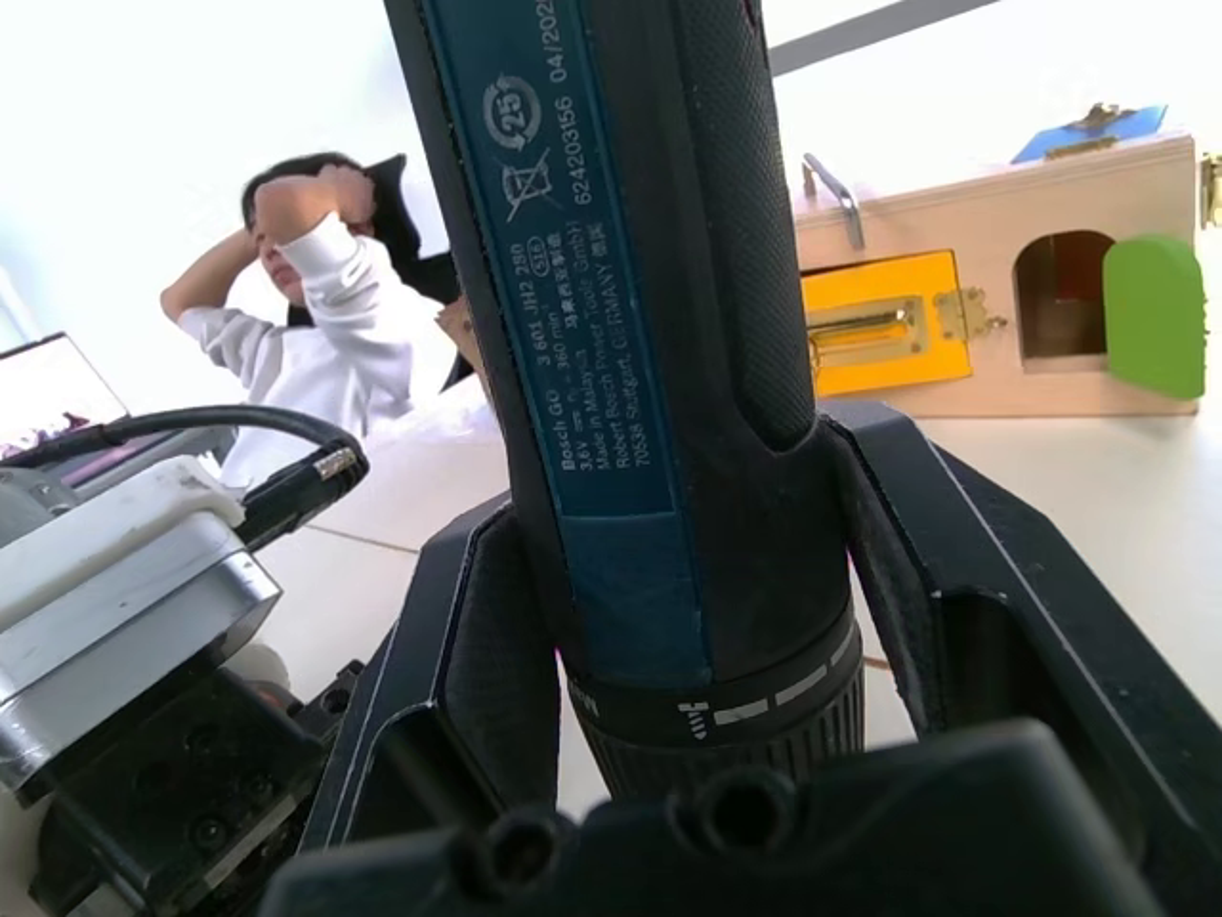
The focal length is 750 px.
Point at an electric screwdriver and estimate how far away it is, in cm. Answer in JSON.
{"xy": [600, 132], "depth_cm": 6.6}
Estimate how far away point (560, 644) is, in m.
0.09
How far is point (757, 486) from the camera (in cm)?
7.7
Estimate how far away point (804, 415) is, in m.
0.08
